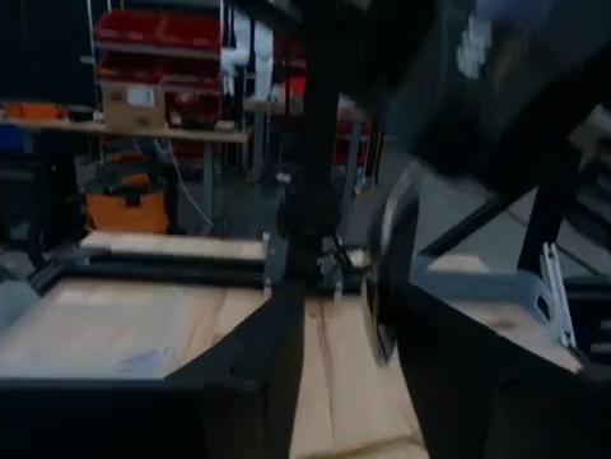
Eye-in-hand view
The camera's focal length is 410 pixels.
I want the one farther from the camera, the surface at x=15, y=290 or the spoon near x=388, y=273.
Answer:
The surface at x=15, y=290 is further.
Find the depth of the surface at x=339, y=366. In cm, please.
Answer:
48.4 cm from the camera.
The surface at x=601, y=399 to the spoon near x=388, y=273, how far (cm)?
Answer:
roughly 5.9 cm
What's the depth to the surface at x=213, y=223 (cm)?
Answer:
Its depth is about 303.4 cm.
